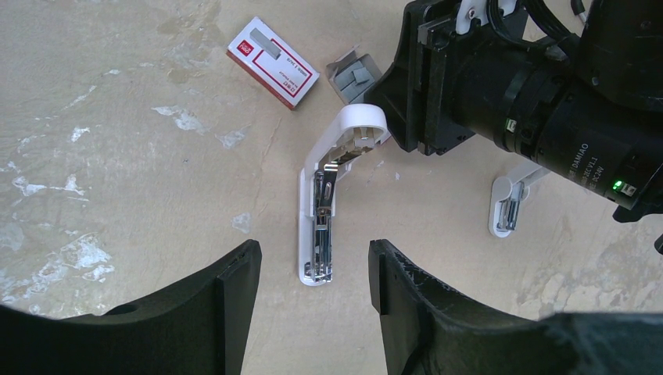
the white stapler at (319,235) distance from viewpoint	27.6 centimeters
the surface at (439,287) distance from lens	9.3 centimeters
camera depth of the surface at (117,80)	24.7 centimeters
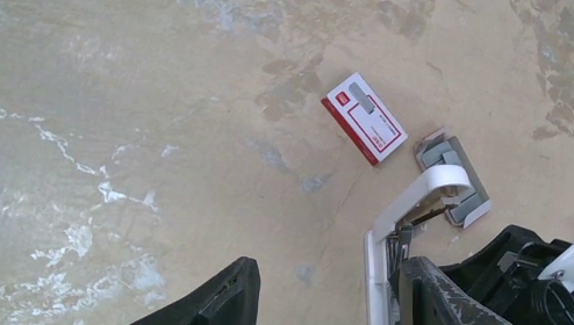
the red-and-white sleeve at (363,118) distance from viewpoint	39.7 centimeters
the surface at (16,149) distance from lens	34.7 centimeters
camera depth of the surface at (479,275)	25.0 centimeters
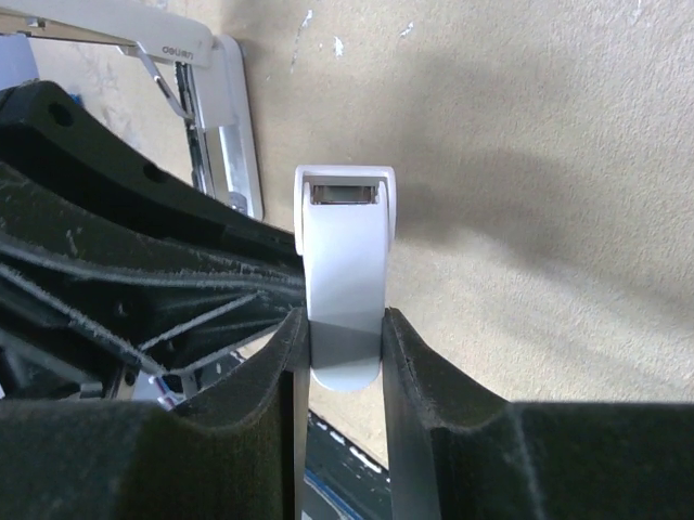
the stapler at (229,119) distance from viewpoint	24.9 centimeters
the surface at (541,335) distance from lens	17.2 centimeters
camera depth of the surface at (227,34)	24.8 centimeters
